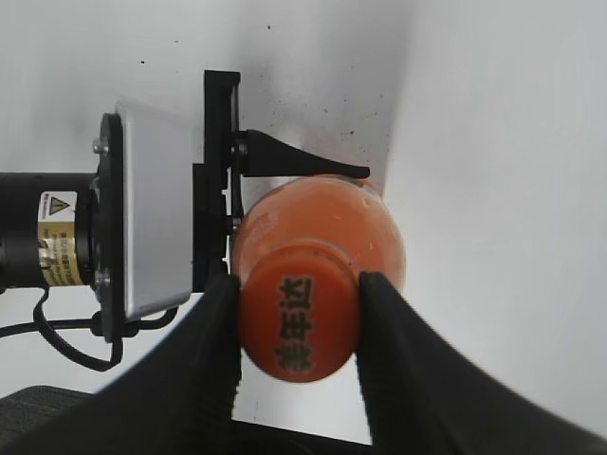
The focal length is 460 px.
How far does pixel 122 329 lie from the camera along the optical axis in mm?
180

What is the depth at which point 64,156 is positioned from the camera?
0.402m

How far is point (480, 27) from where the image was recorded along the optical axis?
34.2cm

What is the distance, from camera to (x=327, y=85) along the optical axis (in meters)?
0.362

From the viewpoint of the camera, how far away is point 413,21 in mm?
348

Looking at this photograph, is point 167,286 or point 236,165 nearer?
point 167,286

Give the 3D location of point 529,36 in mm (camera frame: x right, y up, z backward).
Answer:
(161, 125, -338)

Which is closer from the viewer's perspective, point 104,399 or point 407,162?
point 104,399

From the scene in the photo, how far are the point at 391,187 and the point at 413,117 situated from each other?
5.6cm

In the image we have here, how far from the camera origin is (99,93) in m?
0.391

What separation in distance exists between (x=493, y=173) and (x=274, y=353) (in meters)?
0.285

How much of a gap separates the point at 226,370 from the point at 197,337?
0.046 ft

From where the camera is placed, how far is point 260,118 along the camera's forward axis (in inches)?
14.65

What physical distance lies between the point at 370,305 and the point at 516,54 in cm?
30.9

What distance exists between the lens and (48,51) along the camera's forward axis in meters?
0.392

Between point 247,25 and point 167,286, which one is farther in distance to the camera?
point 247,25

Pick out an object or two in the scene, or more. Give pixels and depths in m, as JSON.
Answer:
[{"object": "cap", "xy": [301, 322], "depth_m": 0.117}]

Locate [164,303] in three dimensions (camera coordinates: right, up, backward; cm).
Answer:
(-5.5, -3.7, -18.3)
